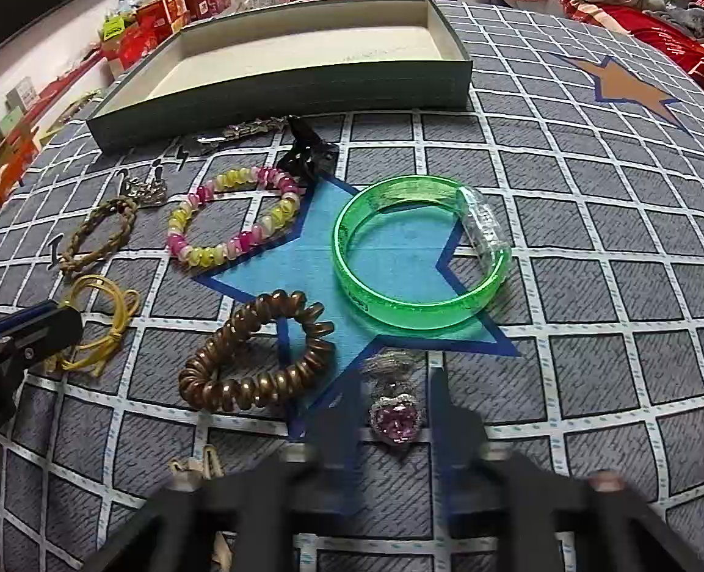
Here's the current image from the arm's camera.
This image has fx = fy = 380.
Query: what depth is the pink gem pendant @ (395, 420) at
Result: approx. 117 mm
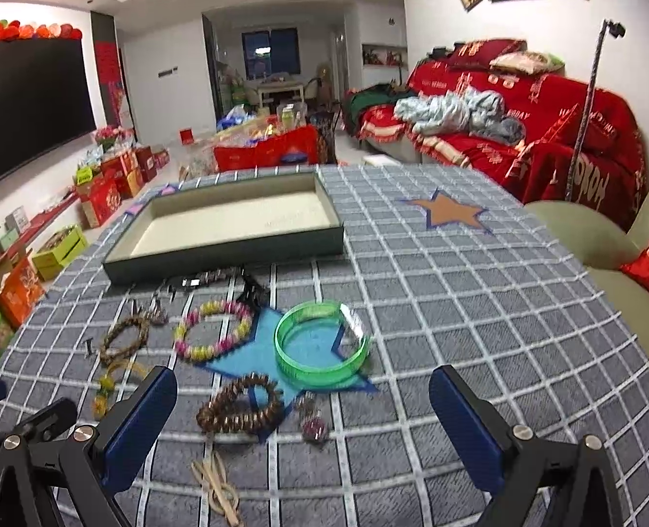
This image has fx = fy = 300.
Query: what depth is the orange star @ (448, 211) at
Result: approx. 426 mm
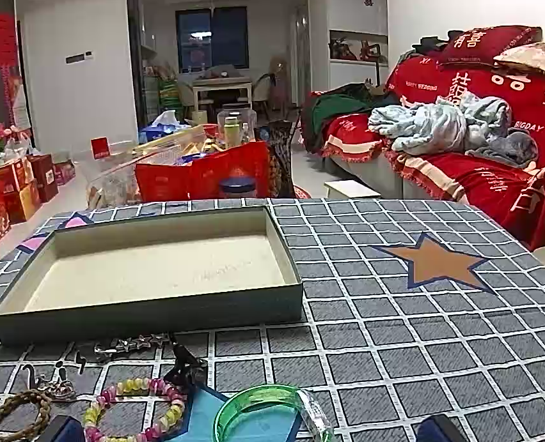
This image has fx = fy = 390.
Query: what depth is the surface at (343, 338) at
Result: approx. 309 mm
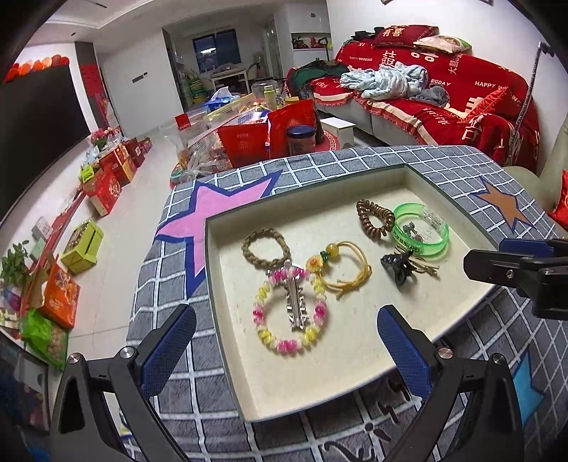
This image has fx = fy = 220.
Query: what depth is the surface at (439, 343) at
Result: approx. 143 mm
